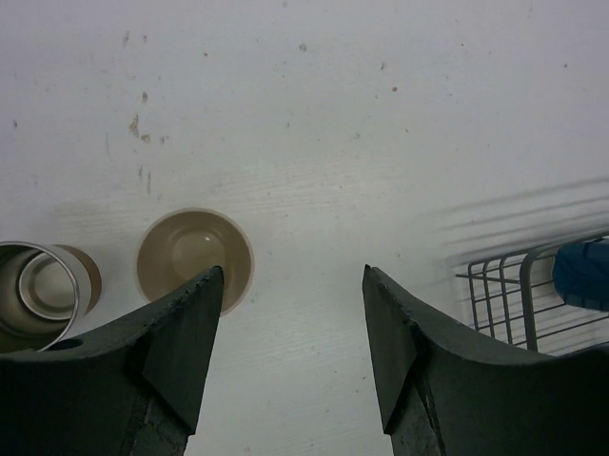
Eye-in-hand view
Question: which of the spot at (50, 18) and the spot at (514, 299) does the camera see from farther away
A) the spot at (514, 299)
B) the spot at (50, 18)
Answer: A

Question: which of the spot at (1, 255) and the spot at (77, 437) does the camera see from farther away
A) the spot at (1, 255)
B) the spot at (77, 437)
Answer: A

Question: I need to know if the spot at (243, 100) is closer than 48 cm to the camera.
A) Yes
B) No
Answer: A

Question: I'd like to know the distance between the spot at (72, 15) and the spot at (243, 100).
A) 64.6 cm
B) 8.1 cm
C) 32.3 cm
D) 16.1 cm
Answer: D

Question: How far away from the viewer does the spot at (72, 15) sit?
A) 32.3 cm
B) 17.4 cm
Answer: A

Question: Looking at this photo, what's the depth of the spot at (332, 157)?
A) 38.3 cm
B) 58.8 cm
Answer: A

